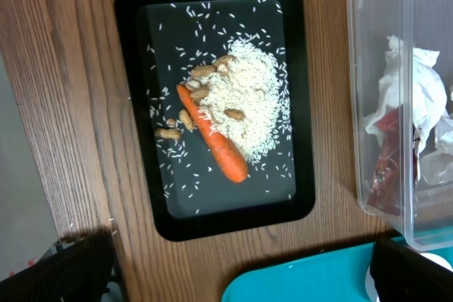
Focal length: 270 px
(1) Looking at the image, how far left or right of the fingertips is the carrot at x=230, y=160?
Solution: Left by 15 millimetres.
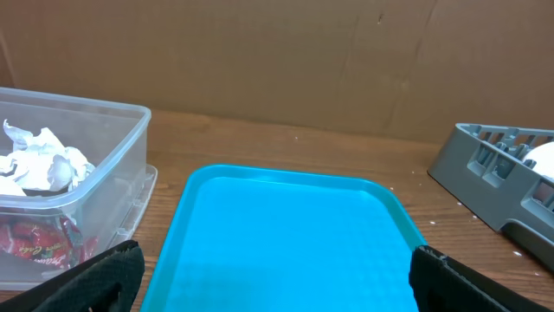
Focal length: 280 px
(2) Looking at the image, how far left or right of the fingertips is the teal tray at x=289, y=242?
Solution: Right by 14 millimetres.
